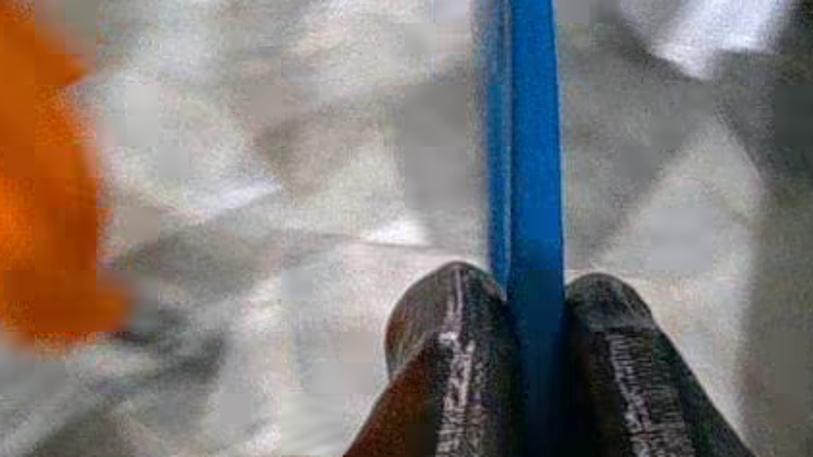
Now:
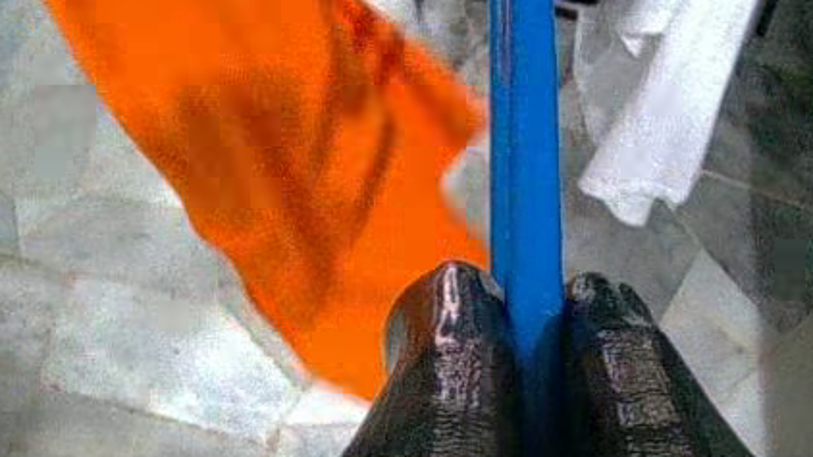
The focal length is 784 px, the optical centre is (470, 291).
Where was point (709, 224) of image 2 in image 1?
[732, 94]
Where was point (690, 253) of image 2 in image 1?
[703, 116]
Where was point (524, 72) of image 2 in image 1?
moved
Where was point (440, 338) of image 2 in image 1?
on the gripper
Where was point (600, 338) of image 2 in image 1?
on the gripper
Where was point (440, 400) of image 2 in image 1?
on the gripper
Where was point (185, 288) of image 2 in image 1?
[189, 87]
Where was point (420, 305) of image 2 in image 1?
on the gripper
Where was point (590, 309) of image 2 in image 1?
on the gripper
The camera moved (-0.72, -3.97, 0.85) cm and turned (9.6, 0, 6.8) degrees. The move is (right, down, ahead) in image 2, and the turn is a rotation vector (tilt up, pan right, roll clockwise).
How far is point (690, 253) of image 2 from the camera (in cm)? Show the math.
In image 1: (703, 116)
Lens distortion: small
With the camera's turn undone = (703, 116) rotated by (-9.6, 0, -6.8) degrees = (683, 224)
Parallax in y = 224 - 253 = -29 px
Pixels from centre = 224 - 291 = -67 px
Depth = (focal length * move down - pixels from centre * move ahead) / parallax = (784 * (-3.97) - (-67) * 0.85) / (-29) = (-3112.48 - (-56.95)) / (-29) = -3055.53 / (-29) = 105.4 cm
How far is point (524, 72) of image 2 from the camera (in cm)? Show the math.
In image 1: it moved, so can't triangulate
Depth ~ 9.7 cm
